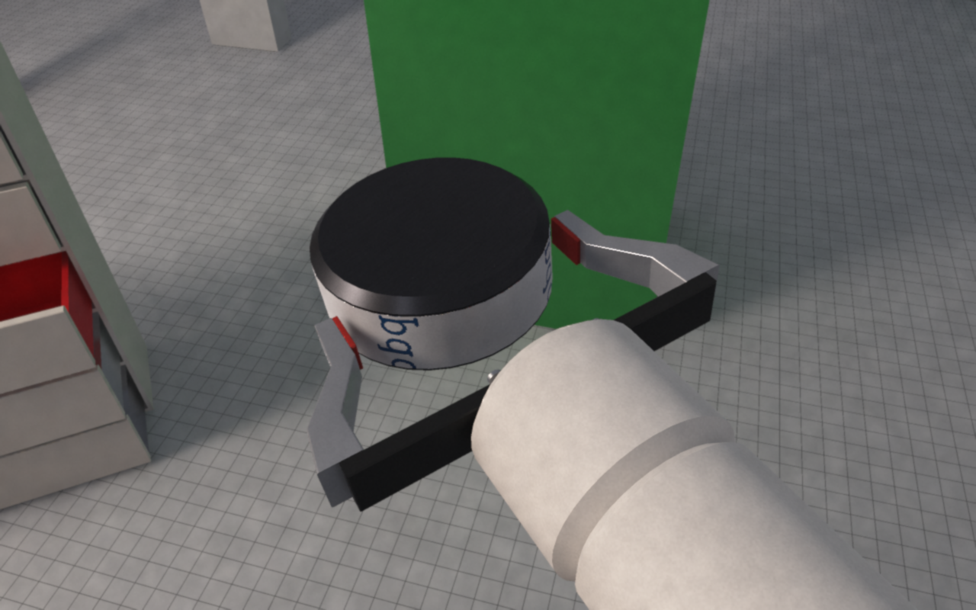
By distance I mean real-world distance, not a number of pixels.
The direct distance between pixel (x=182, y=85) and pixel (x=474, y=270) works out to 201 cm.
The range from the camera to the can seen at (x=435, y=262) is 25 cm.
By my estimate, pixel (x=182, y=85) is 200 cm from the camera.
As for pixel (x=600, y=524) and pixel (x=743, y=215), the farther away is pixel (x=743, y=215).
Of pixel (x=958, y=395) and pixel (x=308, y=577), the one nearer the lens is pixel (x=308, y=577).
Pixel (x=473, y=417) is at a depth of 22 cm.
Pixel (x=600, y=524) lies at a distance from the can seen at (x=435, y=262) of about 11 cm.
